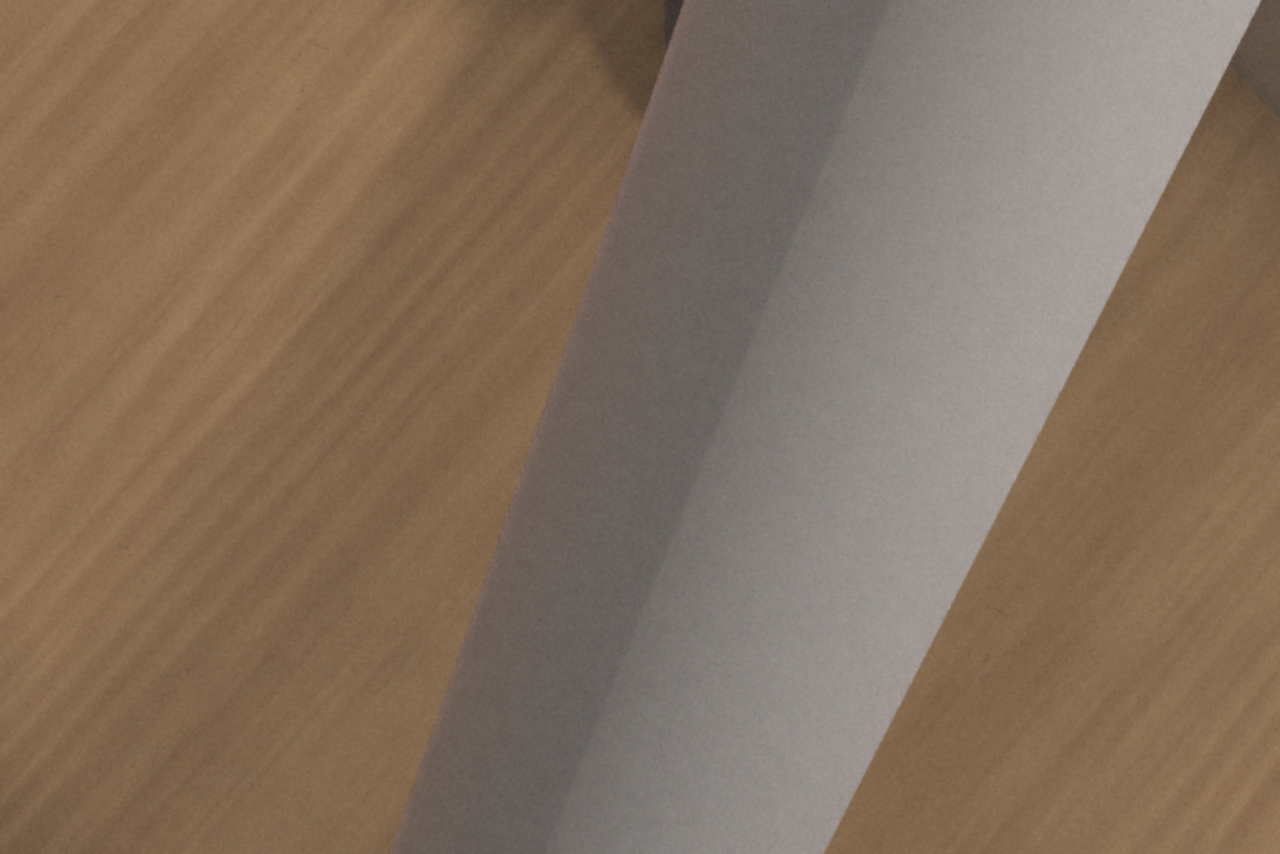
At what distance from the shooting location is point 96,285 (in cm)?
60.7

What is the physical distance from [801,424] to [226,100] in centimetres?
35.7

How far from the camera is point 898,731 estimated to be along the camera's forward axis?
590 mm

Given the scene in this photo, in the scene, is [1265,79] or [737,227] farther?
[1265,79]

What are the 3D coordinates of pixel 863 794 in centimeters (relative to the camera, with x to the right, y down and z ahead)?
(5.3, 8.7, 58.7)

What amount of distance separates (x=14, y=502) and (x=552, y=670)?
0.304 m

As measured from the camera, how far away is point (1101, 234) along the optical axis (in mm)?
280

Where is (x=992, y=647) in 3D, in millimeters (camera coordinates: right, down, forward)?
(84, 53, 593)

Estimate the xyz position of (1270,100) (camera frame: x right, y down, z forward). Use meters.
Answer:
(0.156, -0.081, 0.614)

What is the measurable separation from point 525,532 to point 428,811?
0.186 ft

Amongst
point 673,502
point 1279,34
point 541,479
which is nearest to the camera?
point 673,502

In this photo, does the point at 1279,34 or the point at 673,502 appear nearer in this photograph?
the point at 673,502

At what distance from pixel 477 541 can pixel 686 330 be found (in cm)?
31.1

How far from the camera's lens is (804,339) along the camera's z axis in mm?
283

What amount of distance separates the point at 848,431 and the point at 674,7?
0.315 m

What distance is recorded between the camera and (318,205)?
2.005ft

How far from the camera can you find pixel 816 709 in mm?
321

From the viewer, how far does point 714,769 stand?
0.326 m

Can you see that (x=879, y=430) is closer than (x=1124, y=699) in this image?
Yes

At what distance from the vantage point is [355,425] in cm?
60.2

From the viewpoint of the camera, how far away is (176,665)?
0.591 meters

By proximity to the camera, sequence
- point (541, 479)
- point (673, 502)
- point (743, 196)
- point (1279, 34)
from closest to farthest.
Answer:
point (743, 196), point (673, 502), point (541, 479), point (1279, 34)
